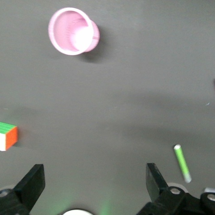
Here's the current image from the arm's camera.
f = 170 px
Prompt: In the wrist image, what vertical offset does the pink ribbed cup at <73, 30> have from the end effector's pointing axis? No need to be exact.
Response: 23 centimetres up

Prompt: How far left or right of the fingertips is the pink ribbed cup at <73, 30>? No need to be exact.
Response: 7 centimetres left

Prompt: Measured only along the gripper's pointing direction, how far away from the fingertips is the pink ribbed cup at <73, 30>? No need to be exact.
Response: 29 centimetres

